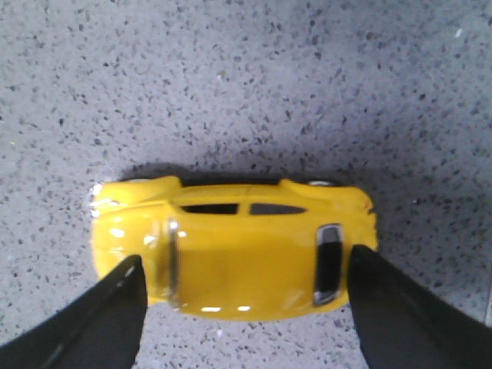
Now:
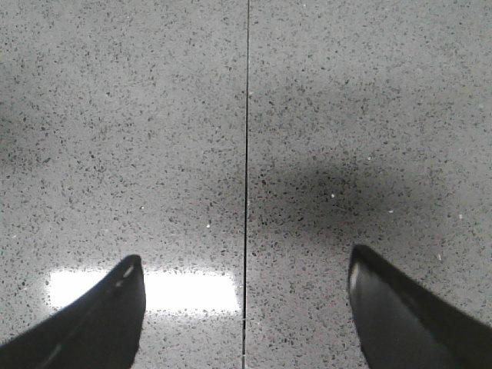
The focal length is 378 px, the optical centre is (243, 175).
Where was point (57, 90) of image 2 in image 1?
[119, 63]
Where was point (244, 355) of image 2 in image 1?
out of view
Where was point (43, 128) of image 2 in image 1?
[98, 142]
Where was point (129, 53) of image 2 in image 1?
out of view
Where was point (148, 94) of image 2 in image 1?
[305, 77]
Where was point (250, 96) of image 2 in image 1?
out of view
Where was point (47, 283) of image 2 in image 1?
out of view
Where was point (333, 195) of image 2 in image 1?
out of view
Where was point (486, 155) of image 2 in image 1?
out of view
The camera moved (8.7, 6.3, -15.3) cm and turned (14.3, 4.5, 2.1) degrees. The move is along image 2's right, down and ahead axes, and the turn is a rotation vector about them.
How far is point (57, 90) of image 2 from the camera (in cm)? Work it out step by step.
In image 1: (119, 63)
Lens distortion: small
With the camera's turn undone = (119, 63) rotated by (-14.3, -4.5, -2.1) degrees = (88, 164)
Parallax in y = 164 - 90 = 74 px
Pixels from centre = 164 - 175 = -11 px
Depth = (focal length × move down - pixels from centre × move ahead) / parallax = (378 × 6.3 - (-11) × (-15.3)) / 74 = (2381.4 - 168.3) / 74 = 2213.1 / 74 = 29.9 cm
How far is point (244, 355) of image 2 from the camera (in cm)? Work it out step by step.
In image 1: out of view, so can't triangulate
Depth by eye ≈ 28.3 cm
